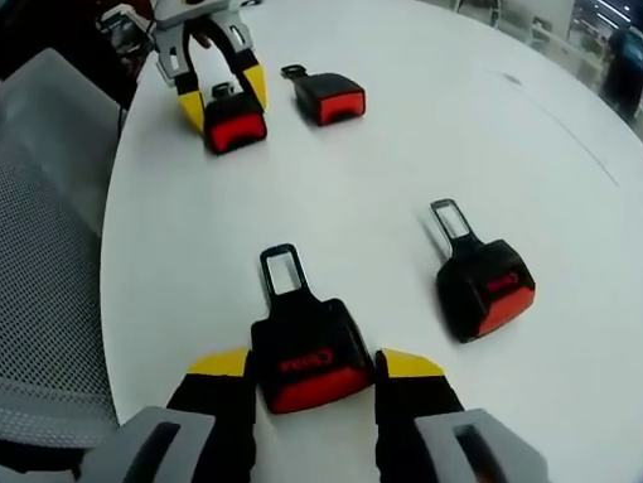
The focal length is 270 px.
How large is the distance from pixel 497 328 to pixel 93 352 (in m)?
0.263

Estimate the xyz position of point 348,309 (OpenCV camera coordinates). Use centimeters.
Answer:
(1.5, 3.6, 13.8)

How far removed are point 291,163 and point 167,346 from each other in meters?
0.157

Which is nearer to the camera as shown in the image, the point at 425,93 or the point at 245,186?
the point at 245,186

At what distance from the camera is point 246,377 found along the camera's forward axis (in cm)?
8.5

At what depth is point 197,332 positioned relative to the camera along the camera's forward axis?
134mm

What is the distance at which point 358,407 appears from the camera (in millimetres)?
110

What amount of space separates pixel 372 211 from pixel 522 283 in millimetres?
103

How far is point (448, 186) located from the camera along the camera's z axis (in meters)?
0.179

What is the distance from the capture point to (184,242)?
0.547 feet

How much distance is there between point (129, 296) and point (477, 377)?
221 millimetres

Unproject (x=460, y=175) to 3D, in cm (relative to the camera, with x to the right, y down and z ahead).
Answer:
(11.0, -5.1, 18.5)

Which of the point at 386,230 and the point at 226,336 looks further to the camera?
the point at 386,230

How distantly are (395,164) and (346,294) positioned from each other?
11.0 centimetres

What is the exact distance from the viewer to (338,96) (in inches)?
8.06

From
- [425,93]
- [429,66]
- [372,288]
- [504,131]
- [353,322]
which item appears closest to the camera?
[353,322]

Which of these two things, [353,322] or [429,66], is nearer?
[353,322]

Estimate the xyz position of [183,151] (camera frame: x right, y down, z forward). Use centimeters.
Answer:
(-13.3, -8.7, 22.3)

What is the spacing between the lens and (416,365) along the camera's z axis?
0.090 meters

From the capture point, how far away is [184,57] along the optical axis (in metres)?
0.188

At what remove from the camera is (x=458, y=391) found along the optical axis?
10.9 cm

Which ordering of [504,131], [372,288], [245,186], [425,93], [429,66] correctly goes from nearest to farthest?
1. [372,288]
2. [245,186]
3. [504,131]
4. [425,93]
5. [429,66]

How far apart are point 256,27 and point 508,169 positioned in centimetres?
67.2
